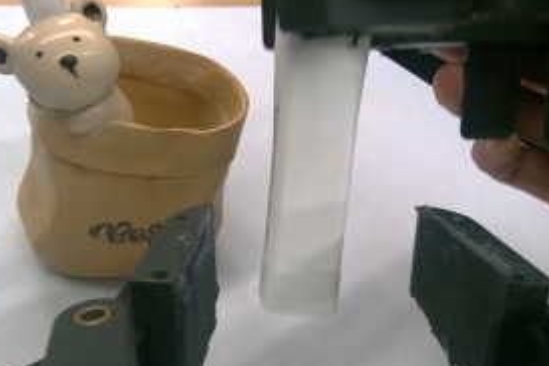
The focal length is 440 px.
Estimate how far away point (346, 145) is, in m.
0.109
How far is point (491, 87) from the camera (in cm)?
13.7
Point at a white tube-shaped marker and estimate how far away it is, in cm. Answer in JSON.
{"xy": [320, 63], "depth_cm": 10.3}
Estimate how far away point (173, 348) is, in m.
0.078
